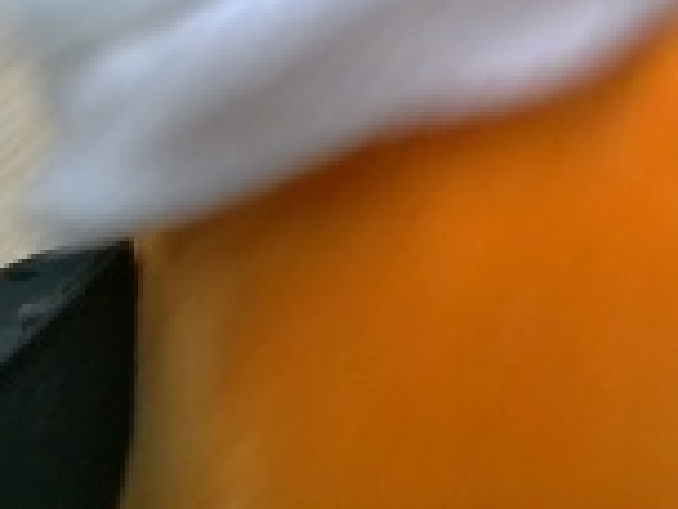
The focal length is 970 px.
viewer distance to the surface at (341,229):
76 millimetres.
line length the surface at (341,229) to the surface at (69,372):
23 millimetres.
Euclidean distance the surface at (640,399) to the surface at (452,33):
32 millimetres.
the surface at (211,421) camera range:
82 millimetres.
